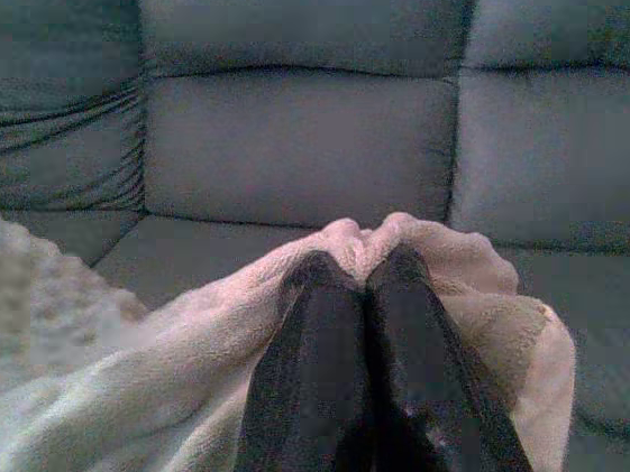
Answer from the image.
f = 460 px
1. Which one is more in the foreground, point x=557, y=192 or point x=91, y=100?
point x=557, y=192
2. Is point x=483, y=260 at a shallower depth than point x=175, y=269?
yes
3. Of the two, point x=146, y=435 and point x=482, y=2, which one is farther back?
point x=482, y=2
